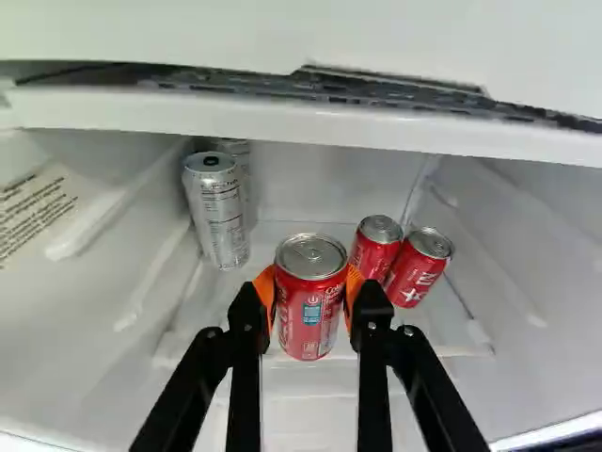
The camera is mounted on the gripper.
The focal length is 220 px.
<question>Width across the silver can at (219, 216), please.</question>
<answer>59 mm</answer>
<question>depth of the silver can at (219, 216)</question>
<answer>266 mm</answer>
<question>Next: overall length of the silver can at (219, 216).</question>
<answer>158 mm</answer>
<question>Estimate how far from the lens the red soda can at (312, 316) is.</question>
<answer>141 mm</answer>
